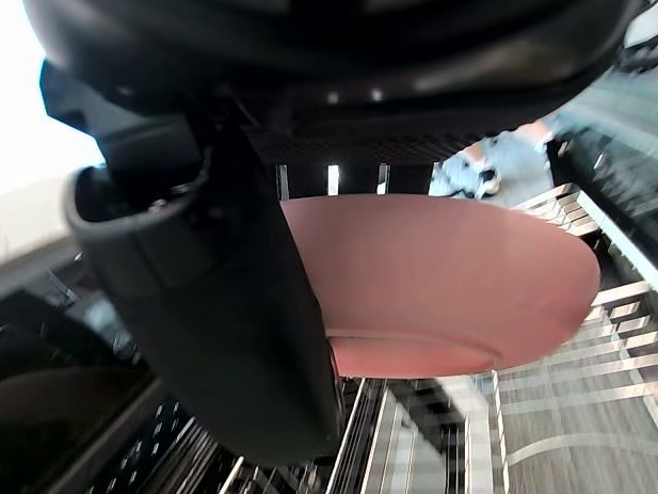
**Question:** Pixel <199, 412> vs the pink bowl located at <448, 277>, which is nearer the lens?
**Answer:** pixel <199, 412>

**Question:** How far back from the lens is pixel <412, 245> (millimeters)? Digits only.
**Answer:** 94

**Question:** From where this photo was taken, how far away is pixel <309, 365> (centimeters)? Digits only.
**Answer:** 7.3

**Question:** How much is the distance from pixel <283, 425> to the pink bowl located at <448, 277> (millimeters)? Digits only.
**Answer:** 61

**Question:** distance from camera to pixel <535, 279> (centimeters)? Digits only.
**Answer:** 10.3

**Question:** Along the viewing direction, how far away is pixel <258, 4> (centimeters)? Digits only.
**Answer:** 4.0

